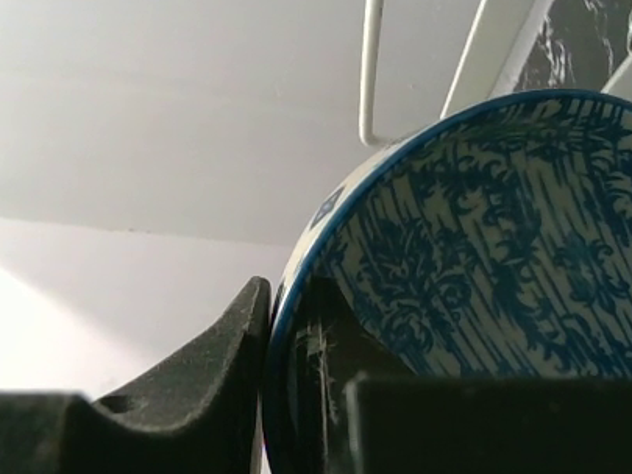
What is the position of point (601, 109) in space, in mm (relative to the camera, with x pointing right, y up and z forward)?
(71, 32, 150)

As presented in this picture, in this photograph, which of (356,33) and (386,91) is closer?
(356,33)

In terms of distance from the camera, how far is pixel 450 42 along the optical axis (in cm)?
55.2

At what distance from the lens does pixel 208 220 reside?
987 mm

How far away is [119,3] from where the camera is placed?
566 millimetres

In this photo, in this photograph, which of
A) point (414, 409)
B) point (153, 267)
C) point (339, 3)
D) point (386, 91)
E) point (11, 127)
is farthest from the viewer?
point (153, 267)

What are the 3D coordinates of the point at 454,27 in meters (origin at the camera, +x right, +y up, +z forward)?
(0.122, 0.185, 0.533)

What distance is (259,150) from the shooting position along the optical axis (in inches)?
30.37

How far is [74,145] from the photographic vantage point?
823 millimetres

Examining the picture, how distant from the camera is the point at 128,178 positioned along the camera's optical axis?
2.919 ft

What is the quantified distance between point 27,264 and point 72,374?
211 mm

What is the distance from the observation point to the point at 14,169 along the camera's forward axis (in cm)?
90.8

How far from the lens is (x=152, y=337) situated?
3.267 ft

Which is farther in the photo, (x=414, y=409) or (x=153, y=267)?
(x=153, y=267)

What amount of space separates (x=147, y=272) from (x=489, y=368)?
92.1 cm

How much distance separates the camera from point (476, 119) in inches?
5.68

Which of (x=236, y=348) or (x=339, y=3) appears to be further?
(x=339, y=3)

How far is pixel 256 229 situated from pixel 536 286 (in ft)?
2.741

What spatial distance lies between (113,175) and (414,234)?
31.14 inches

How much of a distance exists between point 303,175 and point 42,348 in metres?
0.526

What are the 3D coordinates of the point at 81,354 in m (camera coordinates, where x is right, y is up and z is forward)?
(-0.374, -0.188, 0.986)

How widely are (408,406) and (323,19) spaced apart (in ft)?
1.816

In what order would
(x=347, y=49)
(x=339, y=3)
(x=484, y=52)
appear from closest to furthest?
(x=484, y=52)
(x=339, y=3)
(x=347, y=49)
